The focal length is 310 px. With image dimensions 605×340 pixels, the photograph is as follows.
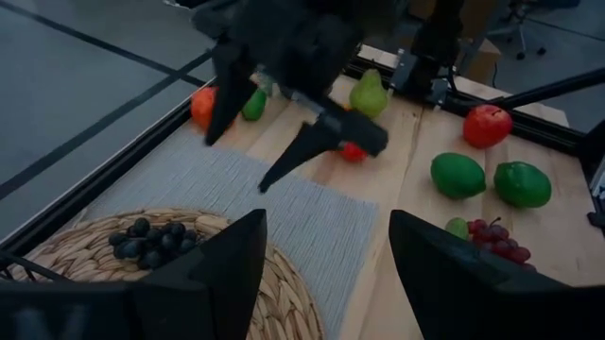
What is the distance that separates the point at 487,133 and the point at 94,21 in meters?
3.030

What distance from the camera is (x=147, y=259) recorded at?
327mm

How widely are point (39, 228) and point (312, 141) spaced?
0.354m

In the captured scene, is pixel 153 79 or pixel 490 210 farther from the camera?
pixel 153 79

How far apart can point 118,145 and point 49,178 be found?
1.101 feet

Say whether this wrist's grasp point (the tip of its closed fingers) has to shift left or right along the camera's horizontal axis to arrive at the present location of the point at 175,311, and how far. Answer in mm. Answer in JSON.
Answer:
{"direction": "left", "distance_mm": 29}

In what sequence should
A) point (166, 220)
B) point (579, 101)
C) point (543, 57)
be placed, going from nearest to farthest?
point (166, 220) → point (579, 101) → point (543, 57)

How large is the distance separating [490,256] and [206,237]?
1.167 ft

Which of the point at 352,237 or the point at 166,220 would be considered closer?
the point at 166,220

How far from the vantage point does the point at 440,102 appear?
66.5 centimetres

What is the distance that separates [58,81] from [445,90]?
2.269 meters

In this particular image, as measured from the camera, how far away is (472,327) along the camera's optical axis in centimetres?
6.4

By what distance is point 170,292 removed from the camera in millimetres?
44

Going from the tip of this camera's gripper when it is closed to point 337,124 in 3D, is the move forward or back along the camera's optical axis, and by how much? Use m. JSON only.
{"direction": "forward", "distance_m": 0.105}

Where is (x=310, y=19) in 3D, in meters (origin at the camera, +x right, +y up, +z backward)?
(0.003, 0.087, -0.173)

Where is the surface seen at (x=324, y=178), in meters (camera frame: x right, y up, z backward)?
(0.033, -0.010, -0.497)

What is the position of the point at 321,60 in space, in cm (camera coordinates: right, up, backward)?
(1.1, 7.1, -19.4)

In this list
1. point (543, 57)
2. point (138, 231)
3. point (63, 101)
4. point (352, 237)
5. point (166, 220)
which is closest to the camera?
point (138, 231)

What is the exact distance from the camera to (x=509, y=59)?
10.168 ft

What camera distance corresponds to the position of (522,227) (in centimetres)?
49.0

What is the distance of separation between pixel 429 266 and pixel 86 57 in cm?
271.0

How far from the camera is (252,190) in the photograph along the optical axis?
0.461 metres

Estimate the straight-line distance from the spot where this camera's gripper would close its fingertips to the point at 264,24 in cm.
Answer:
13.6

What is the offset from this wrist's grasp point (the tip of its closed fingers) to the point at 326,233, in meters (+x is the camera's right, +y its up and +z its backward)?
(0.021, -0.067, -0.320)

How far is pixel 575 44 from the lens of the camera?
3600 millimetres

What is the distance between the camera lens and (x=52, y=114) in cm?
171.4

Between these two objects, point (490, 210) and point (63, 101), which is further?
point (63, 101)
